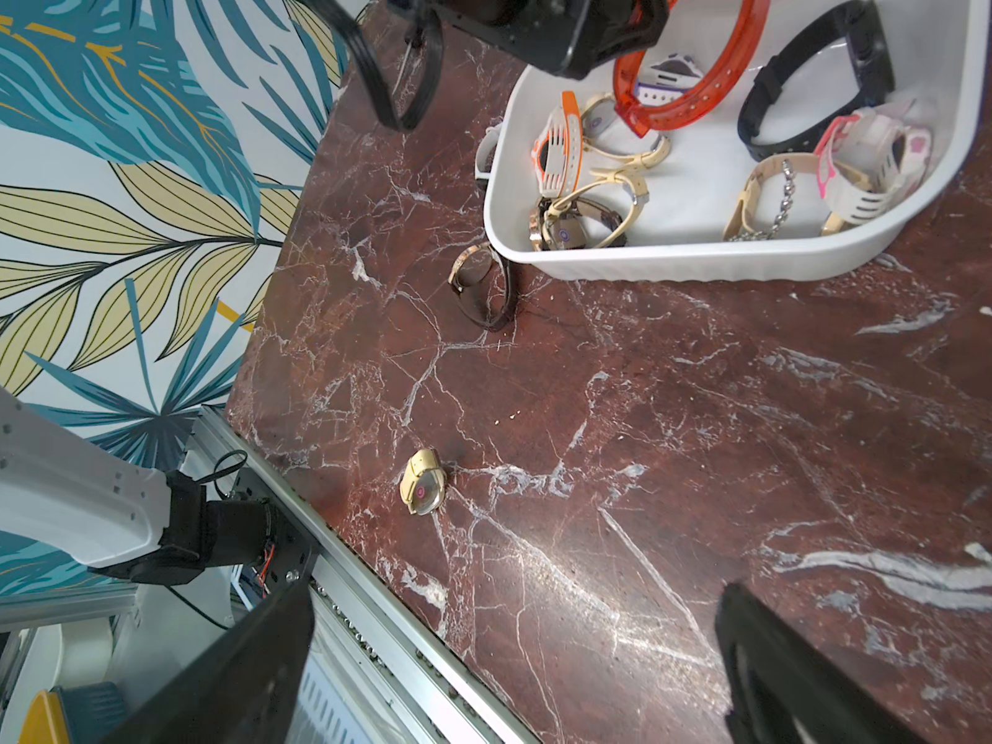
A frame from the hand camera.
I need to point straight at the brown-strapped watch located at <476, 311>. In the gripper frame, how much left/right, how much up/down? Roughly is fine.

29 mm left, then 40 mm down

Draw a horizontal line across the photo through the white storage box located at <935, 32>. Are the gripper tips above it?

no

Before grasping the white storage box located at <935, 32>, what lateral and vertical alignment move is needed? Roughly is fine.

206 mm right, then 132 mm up

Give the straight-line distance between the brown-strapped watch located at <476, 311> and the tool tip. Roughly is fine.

300 mm

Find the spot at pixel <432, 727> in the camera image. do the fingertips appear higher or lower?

higher

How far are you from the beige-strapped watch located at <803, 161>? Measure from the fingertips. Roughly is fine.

271 mm

